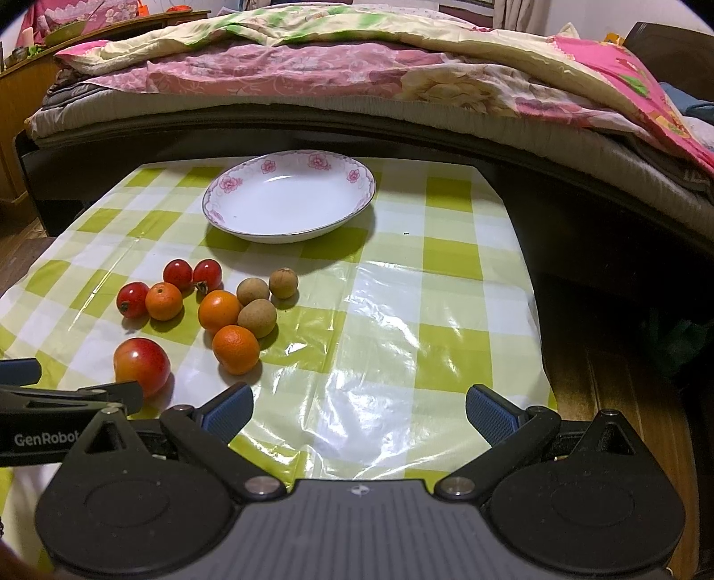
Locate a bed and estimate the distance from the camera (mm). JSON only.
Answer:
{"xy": [357, 120], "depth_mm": 379}

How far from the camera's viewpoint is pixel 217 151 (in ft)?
1.406

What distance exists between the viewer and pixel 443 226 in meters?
0.341

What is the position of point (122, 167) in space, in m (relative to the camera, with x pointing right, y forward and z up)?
(-0.449, 0.468, 0.270)

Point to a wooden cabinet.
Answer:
(14, 133)

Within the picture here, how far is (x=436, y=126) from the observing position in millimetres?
361

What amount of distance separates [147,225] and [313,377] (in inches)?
11.43

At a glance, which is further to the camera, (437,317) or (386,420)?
(437,317)

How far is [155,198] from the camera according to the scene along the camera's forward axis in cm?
37.3

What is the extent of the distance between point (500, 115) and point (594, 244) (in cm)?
24.6

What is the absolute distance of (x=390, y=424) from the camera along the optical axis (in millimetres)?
201

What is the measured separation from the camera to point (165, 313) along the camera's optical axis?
238 millimetres

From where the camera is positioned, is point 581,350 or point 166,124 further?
point 581,350

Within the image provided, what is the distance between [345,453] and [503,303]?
18.1cm

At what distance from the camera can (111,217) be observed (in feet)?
1.133

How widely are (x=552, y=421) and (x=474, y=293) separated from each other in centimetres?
21.3

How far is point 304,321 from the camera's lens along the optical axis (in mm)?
254

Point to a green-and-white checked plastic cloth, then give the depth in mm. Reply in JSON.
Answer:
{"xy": [401, 312], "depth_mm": 263}

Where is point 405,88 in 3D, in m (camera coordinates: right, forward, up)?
(0.053, 0.319, 0.255)

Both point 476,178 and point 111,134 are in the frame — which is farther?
point 111,134
